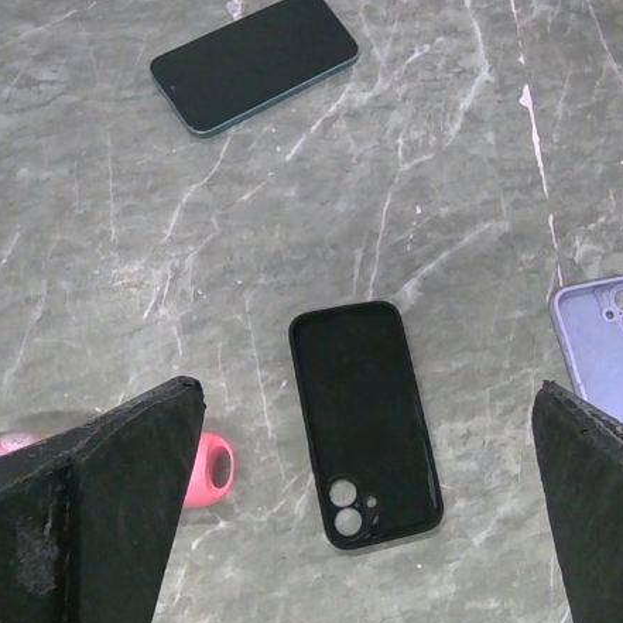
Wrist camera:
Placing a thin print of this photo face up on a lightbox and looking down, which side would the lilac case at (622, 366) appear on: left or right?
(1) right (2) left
(1) right
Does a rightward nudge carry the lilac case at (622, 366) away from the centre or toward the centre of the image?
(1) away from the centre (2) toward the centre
(1) away from the centre
